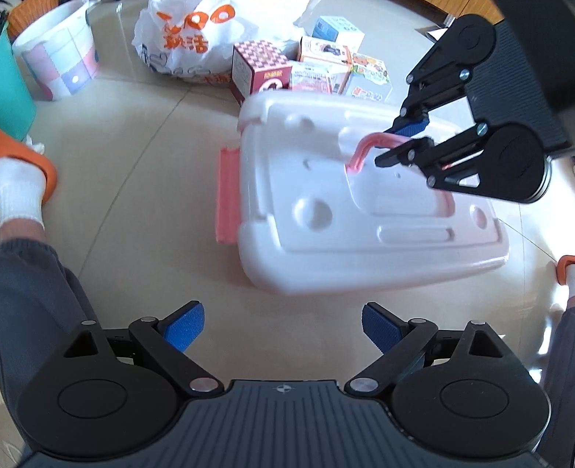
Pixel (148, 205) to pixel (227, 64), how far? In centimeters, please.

26.0cm

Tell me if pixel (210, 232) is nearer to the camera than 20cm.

No

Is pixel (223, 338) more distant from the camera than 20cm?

Yes

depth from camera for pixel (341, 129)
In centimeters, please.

23.8cm

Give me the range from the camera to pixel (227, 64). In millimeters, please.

380mm

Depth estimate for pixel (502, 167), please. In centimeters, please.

11.4cm

